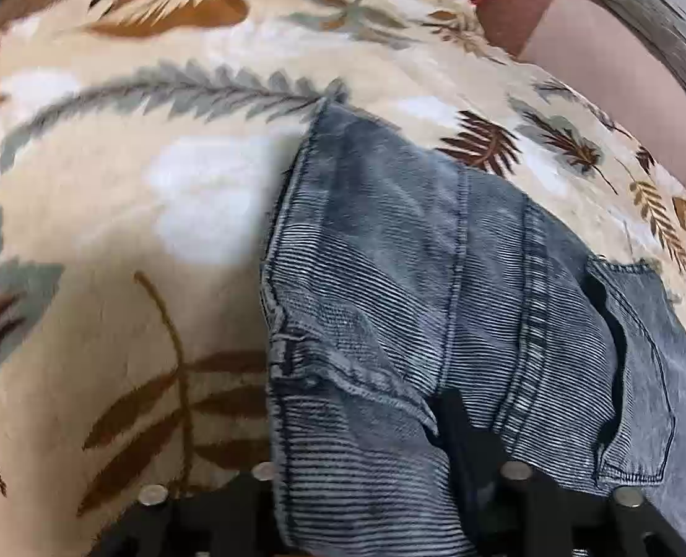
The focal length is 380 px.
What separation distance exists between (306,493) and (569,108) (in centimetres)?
54.4

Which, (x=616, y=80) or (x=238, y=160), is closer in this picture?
(x=238, y=160)

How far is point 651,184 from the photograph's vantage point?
40.6 centimetres

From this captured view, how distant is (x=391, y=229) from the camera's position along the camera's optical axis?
134mm

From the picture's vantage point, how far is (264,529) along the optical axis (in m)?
0.064

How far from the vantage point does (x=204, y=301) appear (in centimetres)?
13.7

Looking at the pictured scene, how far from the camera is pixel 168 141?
6.81 inches

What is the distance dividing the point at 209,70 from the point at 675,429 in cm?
39.6

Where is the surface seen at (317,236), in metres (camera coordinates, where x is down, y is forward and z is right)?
(-0.014, 0.124, -0.008)

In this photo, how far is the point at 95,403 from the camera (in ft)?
0.353

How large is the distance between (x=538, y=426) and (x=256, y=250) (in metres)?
0.130

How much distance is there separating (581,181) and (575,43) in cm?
34.4

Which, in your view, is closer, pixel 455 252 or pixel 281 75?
pixel 455 252

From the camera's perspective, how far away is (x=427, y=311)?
4.86 inches

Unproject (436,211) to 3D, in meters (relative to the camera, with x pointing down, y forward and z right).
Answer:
(-0.027, 0.145, 0.036)

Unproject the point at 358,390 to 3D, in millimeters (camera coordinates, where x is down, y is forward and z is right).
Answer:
(28, 93, 4)

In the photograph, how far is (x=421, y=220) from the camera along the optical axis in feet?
0.461

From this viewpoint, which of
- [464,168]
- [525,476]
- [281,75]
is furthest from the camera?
[281,75]

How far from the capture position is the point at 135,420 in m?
0.110

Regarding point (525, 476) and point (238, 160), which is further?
point (238, 160)

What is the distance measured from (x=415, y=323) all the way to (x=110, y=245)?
0.125 m

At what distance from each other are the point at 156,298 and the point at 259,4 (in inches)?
11.18

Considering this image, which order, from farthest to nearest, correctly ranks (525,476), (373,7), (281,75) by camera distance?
(373,7) → (281,75) → (525,476)
